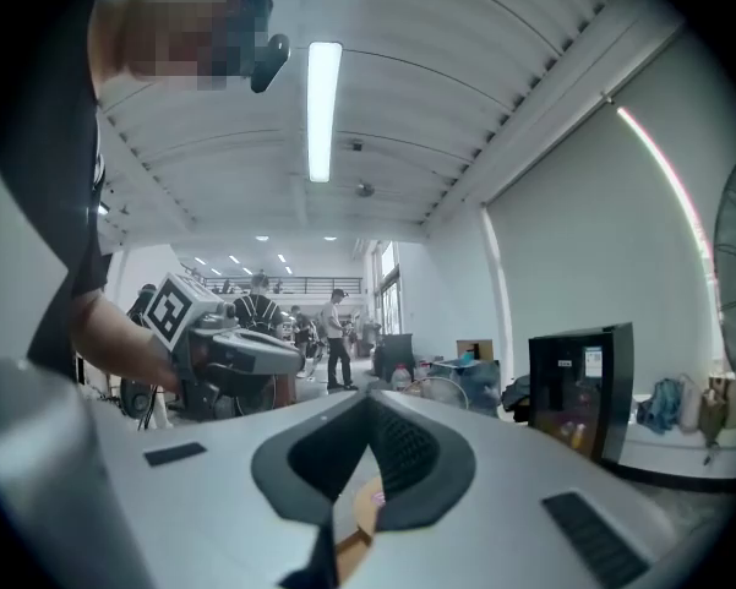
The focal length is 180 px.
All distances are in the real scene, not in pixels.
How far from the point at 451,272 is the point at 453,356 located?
3.812 feet

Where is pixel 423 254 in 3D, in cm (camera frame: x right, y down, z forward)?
(99.7, -73.5, 321.7)

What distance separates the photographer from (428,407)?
8.1 centimetres

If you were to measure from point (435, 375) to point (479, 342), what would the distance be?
2.033ft

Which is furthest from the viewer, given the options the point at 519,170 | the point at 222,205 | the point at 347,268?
the point at 347,268

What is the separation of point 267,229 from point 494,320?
3.171m

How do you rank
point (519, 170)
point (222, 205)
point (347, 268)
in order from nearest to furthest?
point (519, 170) → point (222, 205) → point (347, 268)

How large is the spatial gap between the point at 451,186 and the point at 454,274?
1.206 meters

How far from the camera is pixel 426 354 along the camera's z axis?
299.9cm

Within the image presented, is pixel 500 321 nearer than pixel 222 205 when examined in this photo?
Yes

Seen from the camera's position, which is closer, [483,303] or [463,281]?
[483,303]

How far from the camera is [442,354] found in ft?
8.344

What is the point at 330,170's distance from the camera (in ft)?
4.907

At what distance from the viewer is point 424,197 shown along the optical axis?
2.397 meters

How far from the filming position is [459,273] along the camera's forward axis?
2.239 meters

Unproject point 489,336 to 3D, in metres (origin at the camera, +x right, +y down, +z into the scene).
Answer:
(1.288, 0.439, 1.720)

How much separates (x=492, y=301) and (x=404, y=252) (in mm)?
2544

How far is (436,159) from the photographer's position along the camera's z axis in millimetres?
1743

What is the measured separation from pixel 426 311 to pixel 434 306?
0.246m

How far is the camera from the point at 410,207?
2.615 metres

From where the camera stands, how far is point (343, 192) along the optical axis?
2.229 meters

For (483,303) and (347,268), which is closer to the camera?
(483,303)

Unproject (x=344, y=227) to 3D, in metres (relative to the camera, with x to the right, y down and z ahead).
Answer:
(-0.356, -1.035, 2.719)
